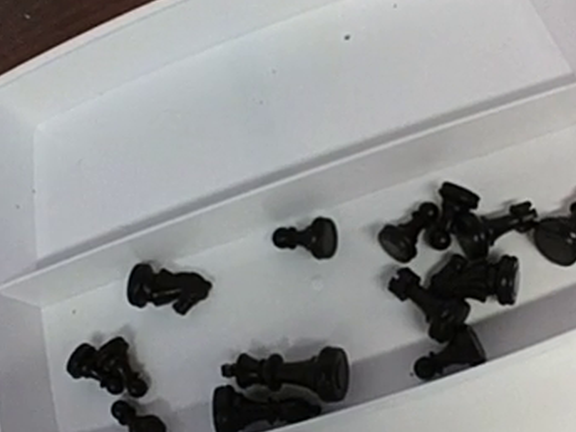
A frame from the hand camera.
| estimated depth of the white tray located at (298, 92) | 243 millimetres |
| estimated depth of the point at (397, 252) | 199 millimetres |
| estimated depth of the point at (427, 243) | 204 millimetres |
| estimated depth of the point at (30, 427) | 208 millimetres |
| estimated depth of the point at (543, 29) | 222 millimetres |
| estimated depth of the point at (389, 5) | 247 millimetres |
